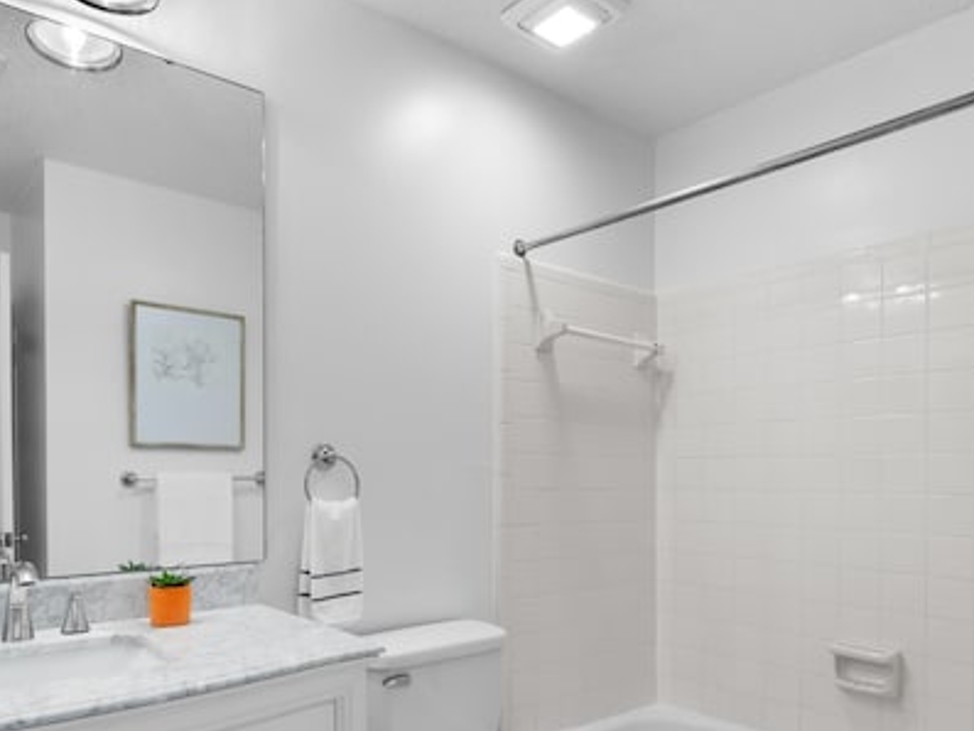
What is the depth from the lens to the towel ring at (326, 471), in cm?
182.2
